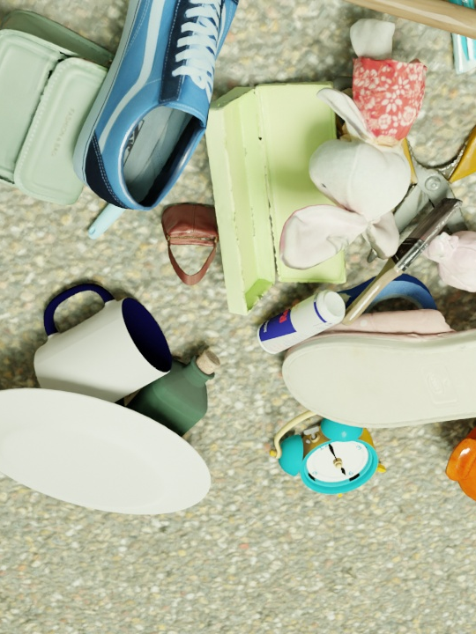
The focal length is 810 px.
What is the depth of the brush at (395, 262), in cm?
71.8
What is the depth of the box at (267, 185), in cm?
69.5
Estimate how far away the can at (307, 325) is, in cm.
74.7
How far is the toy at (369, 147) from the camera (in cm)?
63.6
